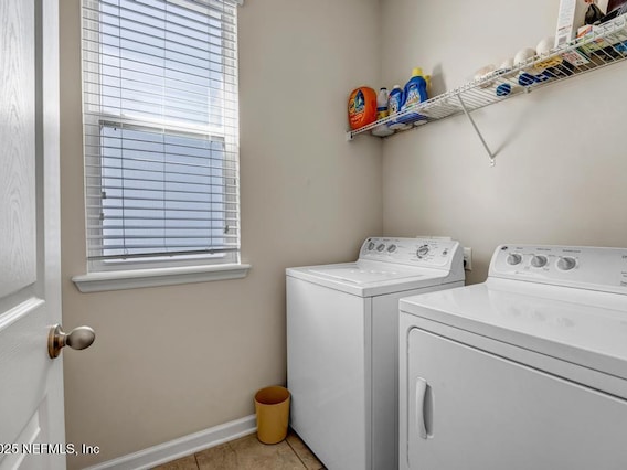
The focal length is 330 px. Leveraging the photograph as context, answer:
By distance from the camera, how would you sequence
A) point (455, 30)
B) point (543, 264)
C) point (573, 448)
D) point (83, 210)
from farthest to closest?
point (455, 30) → point (83, 210) → point (543, 264) → point (573, 448)

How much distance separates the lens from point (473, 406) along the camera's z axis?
0.87 metres

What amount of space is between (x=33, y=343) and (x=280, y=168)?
145 cm

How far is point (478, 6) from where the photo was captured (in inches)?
62.6

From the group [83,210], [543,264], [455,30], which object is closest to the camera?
[543,264]

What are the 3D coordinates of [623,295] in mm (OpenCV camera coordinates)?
(962, 187, 965)

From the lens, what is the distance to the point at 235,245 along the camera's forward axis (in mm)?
1784

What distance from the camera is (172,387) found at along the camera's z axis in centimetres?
164

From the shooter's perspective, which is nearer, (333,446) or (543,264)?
(543,264)

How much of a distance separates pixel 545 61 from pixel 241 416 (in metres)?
2.17

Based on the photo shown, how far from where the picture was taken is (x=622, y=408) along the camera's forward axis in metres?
0.61

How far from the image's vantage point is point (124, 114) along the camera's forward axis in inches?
60.5

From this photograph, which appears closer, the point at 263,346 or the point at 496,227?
the point at 496,227

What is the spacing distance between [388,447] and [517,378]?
30.7 inches

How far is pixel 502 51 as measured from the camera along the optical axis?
1487mm

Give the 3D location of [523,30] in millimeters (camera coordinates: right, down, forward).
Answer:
(929, -903, 1392)

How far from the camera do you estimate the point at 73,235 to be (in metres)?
1.43

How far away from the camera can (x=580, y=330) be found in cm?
76

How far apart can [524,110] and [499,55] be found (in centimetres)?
31

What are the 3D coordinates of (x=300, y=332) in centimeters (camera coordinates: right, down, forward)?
(-6, 51, 172)

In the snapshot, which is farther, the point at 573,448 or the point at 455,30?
the point at 455,30

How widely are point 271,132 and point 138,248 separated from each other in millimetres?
914

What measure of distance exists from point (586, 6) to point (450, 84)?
63 centimetres
